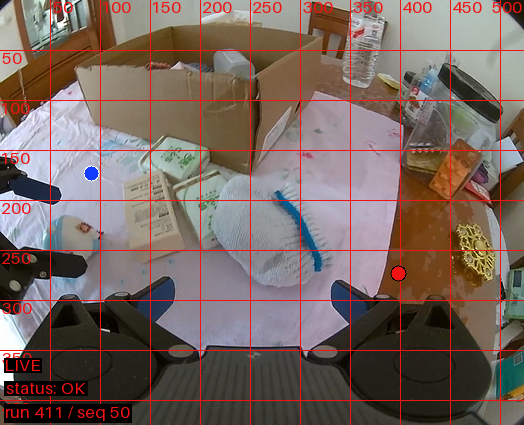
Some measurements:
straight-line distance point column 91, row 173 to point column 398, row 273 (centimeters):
35
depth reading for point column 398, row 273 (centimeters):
19
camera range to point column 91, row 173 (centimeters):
25
